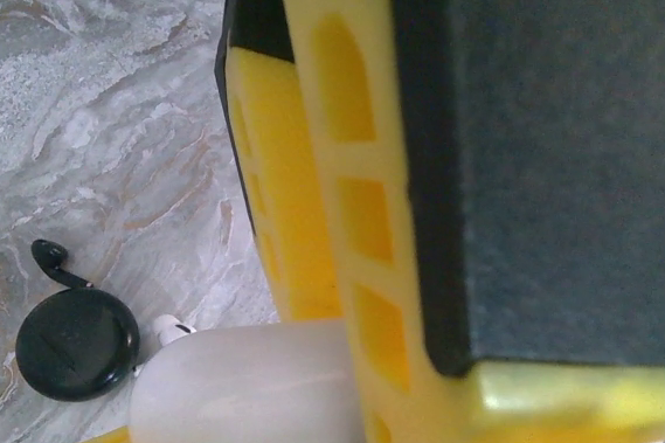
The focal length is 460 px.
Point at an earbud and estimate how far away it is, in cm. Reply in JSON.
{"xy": [49, 254], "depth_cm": 21.6}
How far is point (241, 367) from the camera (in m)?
0.064
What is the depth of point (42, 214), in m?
0.228
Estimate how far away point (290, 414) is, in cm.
6.0
